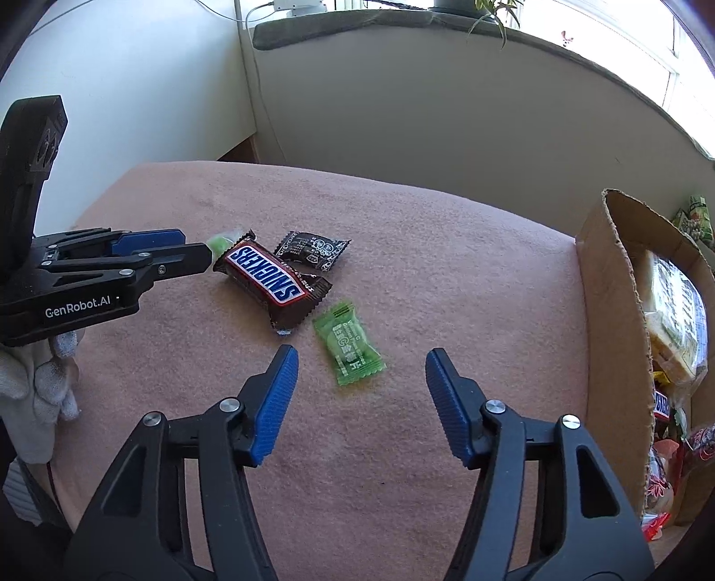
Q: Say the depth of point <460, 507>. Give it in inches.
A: around 3.5 in
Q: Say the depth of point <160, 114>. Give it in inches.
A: around 14.6 in
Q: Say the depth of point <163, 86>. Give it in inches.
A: around 13.3 in
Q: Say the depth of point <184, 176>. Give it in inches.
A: around 10.9 in
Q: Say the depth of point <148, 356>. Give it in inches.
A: around 5.5 in
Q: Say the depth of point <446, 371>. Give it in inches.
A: around 3.7 in
